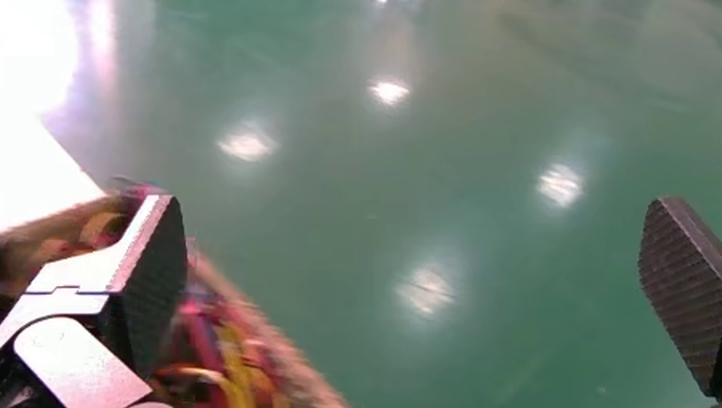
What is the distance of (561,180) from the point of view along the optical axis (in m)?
2.123

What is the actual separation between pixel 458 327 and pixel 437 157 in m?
0.659

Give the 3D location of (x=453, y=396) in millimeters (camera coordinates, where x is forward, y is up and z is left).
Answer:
(1482, -402, -195)

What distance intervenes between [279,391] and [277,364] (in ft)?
0.046

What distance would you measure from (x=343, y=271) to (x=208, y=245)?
1.112 ft

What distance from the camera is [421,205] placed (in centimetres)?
195.0

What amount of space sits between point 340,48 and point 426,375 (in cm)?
144.4

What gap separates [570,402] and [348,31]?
1.692 metres

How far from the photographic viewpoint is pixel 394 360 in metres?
1.534

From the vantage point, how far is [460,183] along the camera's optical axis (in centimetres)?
204.5

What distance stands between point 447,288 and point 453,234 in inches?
7.98

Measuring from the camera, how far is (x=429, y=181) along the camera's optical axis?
2.037m

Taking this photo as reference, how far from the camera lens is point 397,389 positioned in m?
1.476

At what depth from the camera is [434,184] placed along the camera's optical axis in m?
2.031

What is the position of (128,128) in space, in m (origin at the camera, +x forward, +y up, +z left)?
(2.056, 0.223, 0.684)

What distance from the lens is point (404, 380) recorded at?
4.911 ft

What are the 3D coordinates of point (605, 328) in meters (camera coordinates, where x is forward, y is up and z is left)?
(1.678, -0.298, -0.586)

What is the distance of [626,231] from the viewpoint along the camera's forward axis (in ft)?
6.499
